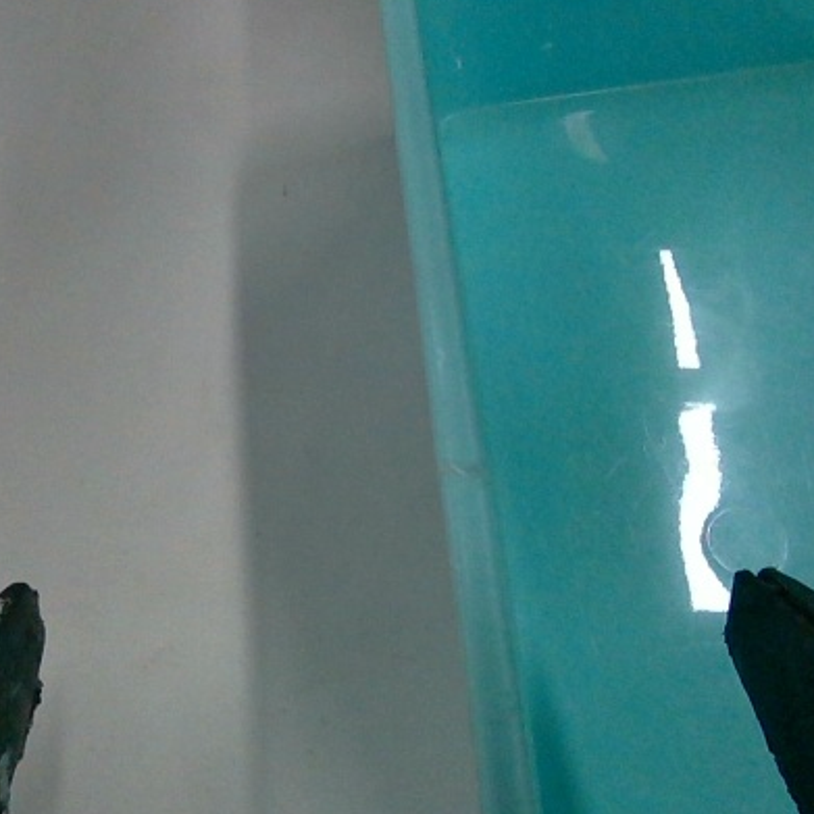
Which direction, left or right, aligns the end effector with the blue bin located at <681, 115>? Should be right.
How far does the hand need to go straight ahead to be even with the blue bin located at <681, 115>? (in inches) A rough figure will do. Looks like 5 in.
